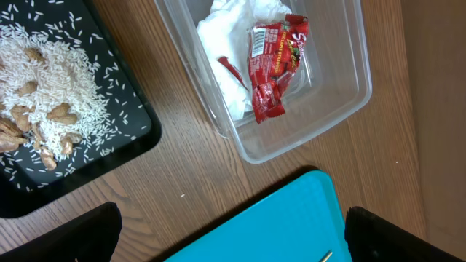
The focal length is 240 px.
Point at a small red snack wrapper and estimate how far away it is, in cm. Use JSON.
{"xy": [277, 38], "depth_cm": 26.7}
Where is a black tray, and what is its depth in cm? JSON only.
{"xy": [49, 185], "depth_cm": 27.5}
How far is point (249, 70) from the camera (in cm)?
28.5
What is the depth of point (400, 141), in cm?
48.9
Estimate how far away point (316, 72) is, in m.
0.37
